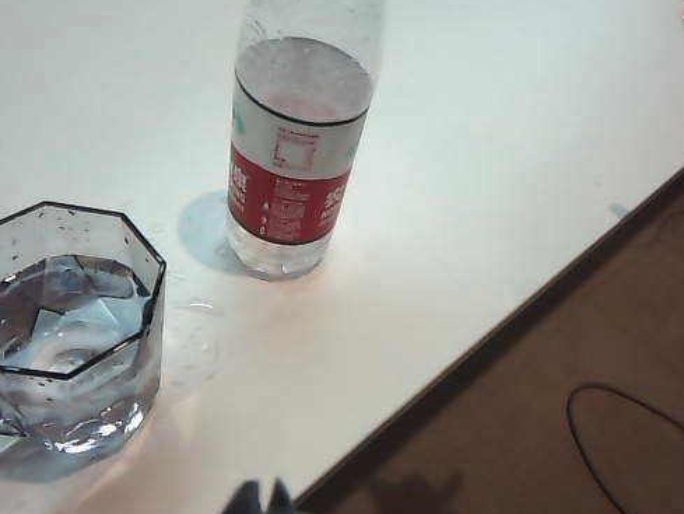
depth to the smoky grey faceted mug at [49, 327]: 307mm
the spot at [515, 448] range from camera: 1107mm
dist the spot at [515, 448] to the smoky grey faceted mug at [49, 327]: 960mm
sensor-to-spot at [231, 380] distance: 340mm
